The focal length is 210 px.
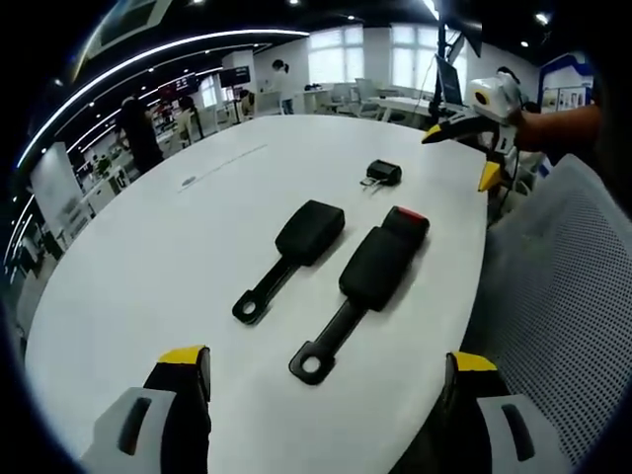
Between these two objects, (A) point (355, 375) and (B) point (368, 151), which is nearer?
(A) point (355, 375)

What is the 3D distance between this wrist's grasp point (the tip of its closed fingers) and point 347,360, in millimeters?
48

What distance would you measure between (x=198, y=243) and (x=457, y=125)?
442 millimetres

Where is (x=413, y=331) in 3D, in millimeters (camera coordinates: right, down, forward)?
(77, 70, 163)

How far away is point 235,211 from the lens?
11.45 inches

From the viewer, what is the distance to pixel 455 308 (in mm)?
172

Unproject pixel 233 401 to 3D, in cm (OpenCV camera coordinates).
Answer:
(-7.5, 12.2, 12.7)

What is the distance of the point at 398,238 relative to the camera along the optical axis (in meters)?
0.20

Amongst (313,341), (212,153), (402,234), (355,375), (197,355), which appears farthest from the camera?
(212,153)

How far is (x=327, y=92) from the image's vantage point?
3.18 meters

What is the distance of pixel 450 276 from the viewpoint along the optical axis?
197 millimetres

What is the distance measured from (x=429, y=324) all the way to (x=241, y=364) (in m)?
0.17

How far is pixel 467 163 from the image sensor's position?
1.324 ft

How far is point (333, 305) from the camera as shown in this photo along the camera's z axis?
18.5 cm

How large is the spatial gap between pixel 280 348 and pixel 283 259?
0.302ft

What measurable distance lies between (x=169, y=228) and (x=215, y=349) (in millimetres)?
240

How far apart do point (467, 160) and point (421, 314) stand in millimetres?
476

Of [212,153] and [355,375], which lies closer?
[355,375]

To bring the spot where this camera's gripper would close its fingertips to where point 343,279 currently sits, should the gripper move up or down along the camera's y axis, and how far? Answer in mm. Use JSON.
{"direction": "up", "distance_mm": 33}

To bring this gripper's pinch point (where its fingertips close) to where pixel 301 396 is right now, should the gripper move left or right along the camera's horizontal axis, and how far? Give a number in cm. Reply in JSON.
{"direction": "left", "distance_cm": 2.2}

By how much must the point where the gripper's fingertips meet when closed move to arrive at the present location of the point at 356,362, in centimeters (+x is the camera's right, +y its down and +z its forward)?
(2.2, 3.0, 3.4)

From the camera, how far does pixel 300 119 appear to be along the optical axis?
2.306 feet

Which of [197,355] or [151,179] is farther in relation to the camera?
[151,179]

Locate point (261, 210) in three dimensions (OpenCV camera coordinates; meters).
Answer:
(-0.092, -0.058, 0.287)

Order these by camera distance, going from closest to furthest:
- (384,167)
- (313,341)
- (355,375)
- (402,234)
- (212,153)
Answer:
(355,375) < (313,341) < (402,234) < (384,167) < (212,153)

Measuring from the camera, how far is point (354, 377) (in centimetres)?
14.1

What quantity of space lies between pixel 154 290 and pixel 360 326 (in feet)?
0.82
